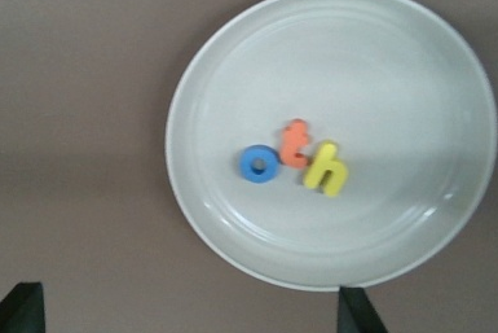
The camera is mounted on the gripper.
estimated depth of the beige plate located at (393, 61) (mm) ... 303
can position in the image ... not in view
